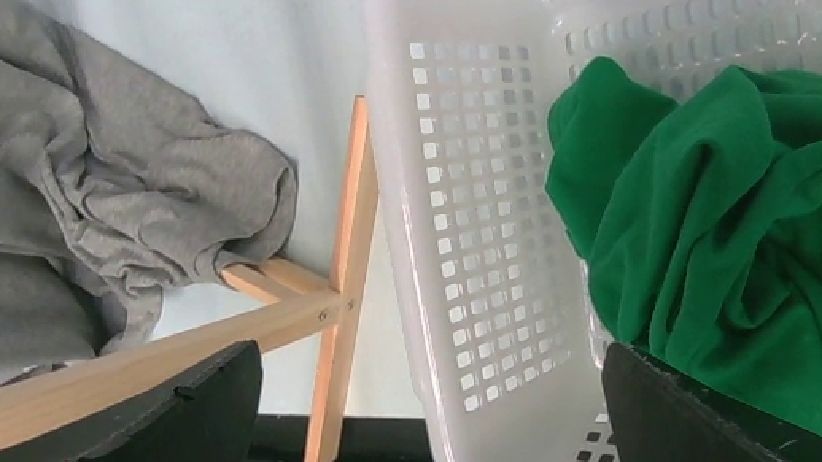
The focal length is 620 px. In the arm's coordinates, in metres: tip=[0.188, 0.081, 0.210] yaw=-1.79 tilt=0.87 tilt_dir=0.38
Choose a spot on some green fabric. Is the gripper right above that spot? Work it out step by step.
Green fabric: at (752, 223)
Where the gripper would land: (583, 276)
Gap right in the image ≈ 0.059 m
Gap up in the image ≈ 0.028 m
Image right, in the arm's axes = (cos(yaw), sin(yaw)) = (cos(-1.79), sin(-1.79)) = (-0.217, -0.976)
Image up, in the arm's axes = (-sin(yaw), cos(yaw)) = (0.976, -0.217)
Move = gap right × image right + gap up × image up = 0.059 × (-0.217, -0.976) + 0.028 × (0.976, -0.217) = (0.015, -0.064) m
New position = tip + move = (0.188, 0.081) + (0.015, -0.064) = (0.203, 0.017) m
Distance to move = √(0.015² + (-0.064)²) = 0.066 m
Lined up (within 0.02 m)? 0.066 ≥ 0.02, so no
